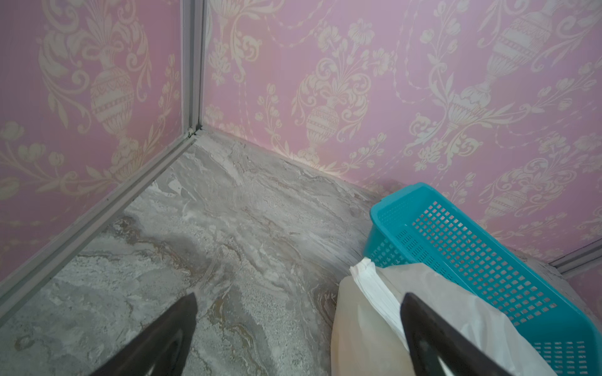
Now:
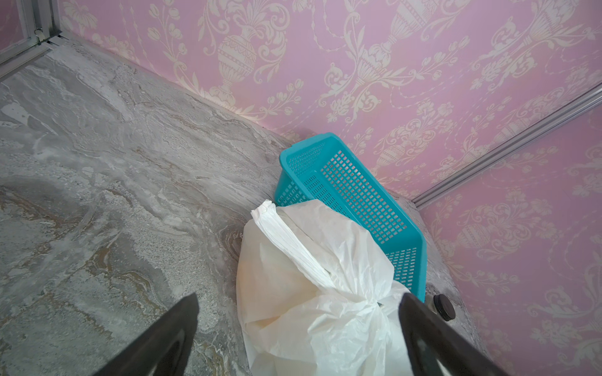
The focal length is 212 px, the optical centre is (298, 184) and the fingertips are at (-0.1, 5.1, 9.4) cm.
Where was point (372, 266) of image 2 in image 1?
[521, 369]
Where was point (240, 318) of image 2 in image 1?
out of view
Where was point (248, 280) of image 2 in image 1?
[345, 351]
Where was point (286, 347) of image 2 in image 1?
out of view
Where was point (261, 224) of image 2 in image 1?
[360, 282]
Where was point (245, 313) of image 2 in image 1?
out of view
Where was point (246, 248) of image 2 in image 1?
[342, 310]
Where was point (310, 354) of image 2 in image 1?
out of view
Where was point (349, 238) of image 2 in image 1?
[474, 321]
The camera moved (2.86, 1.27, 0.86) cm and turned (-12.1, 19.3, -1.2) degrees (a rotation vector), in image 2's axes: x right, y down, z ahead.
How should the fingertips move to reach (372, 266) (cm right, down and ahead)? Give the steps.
Same point in image 1: (521, 369)
Lens distortion: small, but non-square pixels can throw off triangulation
Depth ≈ 25.0 cm
Right of the camera ≈ 8.7 cm
Down from the camera ≈ 9.0 cm
From the fingertips = (right, down, depth) − fingertips = (8.7, 9.0, 25.0) − (-0.1, 5.1, 9.4) = (8.8, 3.9, 15.6) cm
Between the fingers? no
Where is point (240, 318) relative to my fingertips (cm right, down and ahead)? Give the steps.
Same point in image 1: out of view, so can't triangulate
Depth ≈ 28.0 cm
Right of the camera ≈ -7.8 cm
Down from the camera ≈ 16.7 cm
From the fingertips = (right, down, depth) − fingertips = (-7.8, 16.7, 28.0) − (-0.1, 5.1, 9.4) = (-7.7, 11.6, 18.6) cm
Between the fingers? no
